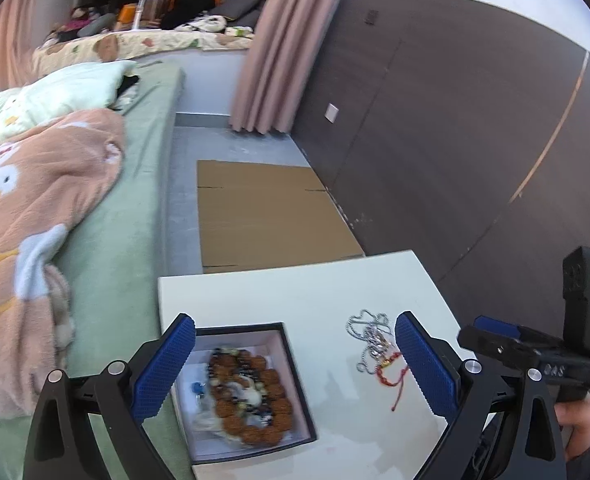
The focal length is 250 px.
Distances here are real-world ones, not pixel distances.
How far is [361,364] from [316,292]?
0.377 ft

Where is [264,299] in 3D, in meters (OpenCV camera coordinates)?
(-0.038, 0.074, 0.306)

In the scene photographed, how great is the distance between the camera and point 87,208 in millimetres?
290

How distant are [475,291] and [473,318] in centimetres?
8.7

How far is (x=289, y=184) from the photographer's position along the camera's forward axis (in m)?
1.325

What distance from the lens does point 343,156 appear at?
4.039 ft

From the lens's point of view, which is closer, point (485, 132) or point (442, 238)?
point (485, 132)

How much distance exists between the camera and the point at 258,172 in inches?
51.87

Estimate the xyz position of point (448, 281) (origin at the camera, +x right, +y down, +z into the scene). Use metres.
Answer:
(0.518, 0.136, 0.727)

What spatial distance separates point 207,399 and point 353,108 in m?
1.288

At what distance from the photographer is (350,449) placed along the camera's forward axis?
0.200 meters

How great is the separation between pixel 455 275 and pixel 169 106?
1.090 m

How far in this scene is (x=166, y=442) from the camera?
0.523ft

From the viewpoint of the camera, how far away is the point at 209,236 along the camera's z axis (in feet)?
3.042

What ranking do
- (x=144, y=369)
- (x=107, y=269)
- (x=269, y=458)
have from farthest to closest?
(x=107, y=269)
(x=269, y=458)
(x=144, y=369)

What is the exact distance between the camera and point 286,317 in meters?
0.299

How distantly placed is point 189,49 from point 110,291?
4.981 feet

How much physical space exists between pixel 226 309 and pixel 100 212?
261mm

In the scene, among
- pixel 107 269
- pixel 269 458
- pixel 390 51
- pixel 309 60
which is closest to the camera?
pixel 269 458

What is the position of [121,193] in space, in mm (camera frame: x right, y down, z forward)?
(-296, -81, 353)

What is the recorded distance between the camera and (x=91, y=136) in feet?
1.068

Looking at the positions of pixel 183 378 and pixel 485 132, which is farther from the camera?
pixel 485 132

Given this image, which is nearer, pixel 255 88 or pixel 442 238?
pixel 442 238
